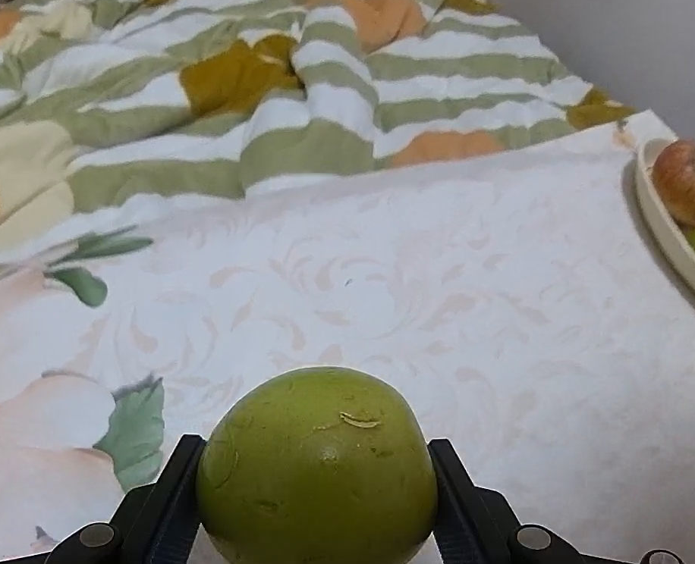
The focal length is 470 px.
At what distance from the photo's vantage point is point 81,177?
0.484 metres

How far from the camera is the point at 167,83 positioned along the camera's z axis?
0.553 meters

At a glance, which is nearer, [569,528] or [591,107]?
[569,528]

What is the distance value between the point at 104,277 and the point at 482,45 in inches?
33.26

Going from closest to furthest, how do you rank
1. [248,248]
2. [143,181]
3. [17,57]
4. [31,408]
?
1. [31,408]
2. [248,248]
3. [143,181]
4. [17,57]

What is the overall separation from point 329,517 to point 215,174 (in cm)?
47.7

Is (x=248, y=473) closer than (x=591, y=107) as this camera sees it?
Yes

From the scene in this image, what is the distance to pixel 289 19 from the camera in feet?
2.354

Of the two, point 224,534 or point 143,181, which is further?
point 143,181

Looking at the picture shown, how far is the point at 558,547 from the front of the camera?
2.68 inches

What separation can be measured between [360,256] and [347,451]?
0.563 ft

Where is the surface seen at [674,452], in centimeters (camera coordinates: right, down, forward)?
(20.1, 9.7, 21.9)

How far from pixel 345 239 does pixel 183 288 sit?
91 mm

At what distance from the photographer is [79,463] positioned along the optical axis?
166 mm

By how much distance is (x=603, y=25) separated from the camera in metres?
0.856

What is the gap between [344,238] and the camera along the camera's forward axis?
10.09 inches

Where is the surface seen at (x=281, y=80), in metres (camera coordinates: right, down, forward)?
(-0.083, -0.268, 0.575)

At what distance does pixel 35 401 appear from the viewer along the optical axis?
175mm

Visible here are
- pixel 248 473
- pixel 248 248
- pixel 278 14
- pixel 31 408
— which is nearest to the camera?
pixel 248 473

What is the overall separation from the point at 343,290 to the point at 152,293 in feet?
0.316

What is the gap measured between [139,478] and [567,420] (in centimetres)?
21.0

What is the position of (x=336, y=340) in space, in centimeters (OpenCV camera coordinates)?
(-0.5, 2.8, 22.1)

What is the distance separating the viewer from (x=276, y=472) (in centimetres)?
8.3
